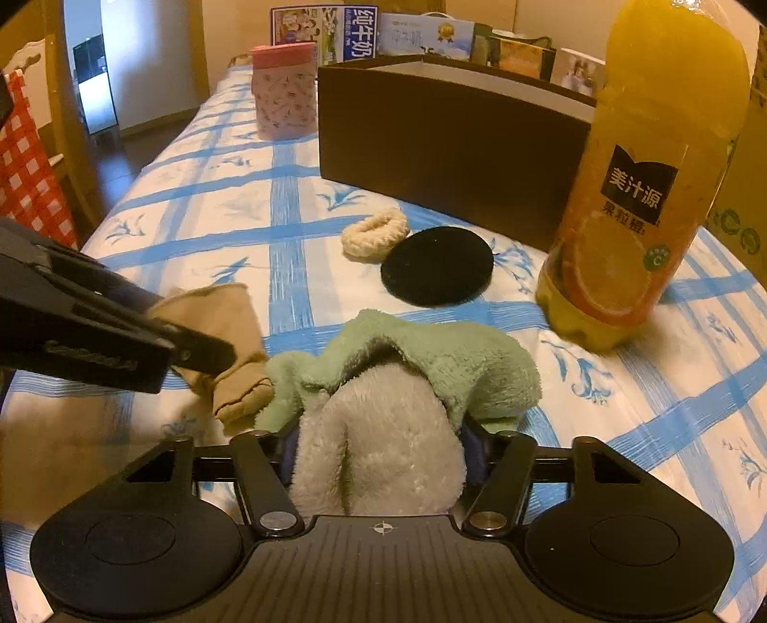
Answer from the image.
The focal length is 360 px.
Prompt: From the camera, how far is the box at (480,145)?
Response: ~24.0 cm

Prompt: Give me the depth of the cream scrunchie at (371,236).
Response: ~24.1 cm

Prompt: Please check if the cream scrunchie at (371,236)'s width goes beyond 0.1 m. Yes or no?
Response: no

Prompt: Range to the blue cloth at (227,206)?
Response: ~29.7 cm

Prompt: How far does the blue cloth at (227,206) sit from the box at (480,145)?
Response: ~22.7 cm

